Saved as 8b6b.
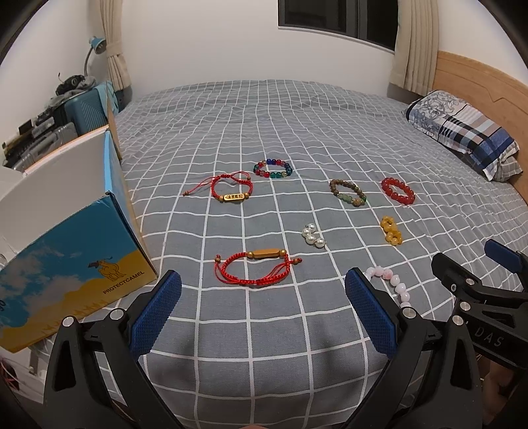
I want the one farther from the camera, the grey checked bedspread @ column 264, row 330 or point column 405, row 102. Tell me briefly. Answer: Point column 405, row 102 is more distant.
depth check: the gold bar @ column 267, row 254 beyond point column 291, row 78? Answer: no
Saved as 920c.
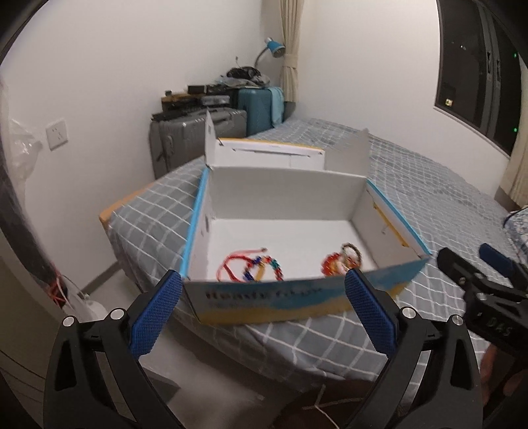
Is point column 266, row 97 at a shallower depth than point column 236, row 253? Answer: no
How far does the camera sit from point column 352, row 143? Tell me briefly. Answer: 17.9 inches or so.
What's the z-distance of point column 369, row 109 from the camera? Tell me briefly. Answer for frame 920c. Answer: I'd estimate 41.8 inches.
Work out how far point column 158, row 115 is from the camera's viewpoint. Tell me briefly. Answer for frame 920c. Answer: Its depth is about 27.8 inches.
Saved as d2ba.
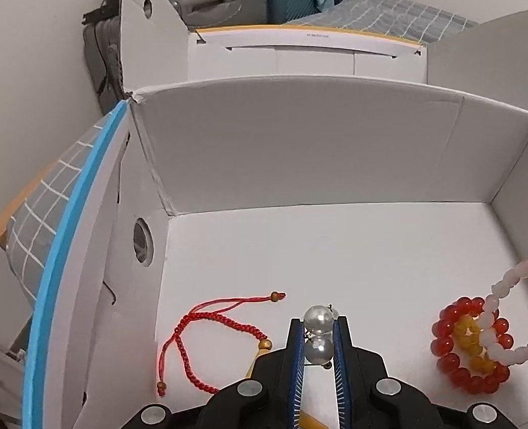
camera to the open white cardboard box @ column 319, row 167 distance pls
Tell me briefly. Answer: Around 9.4 inches.
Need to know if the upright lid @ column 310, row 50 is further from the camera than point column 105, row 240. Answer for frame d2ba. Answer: yes
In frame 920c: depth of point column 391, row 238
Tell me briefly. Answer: Estimated at 12.7 inches.
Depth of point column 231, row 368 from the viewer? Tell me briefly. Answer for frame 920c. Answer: Roughly 24.4 inches from the viewpoint.
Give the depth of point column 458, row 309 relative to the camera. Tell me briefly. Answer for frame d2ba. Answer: Approximately 7.4 inches.
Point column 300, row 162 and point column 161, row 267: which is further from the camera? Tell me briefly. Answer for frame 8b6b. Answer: Looks like point column 300, row 162.
